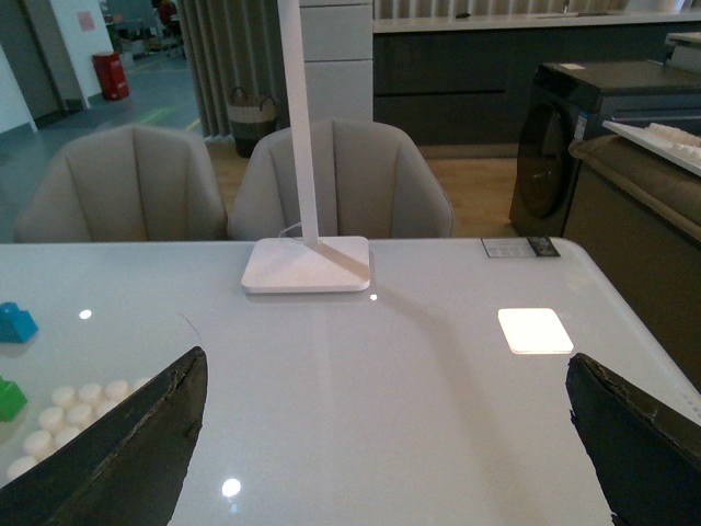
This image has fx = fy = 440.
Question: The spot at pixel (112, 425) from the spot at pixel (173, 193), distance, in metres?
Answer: Roughly 1.061 m in a straight line.

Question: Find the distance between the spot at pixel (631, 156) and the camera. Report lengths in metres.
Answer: 1.406 m or so.

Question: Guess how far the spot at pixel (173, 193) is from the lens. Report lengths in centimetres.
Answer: The depth is 104.1 cm.

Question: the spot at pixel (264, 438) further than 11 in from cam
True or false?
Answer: True

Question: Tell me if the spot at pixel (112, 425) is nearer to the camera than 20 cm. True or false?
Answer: True

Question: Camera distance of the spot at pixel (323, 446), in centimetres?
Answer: Close to 49.8 cm.

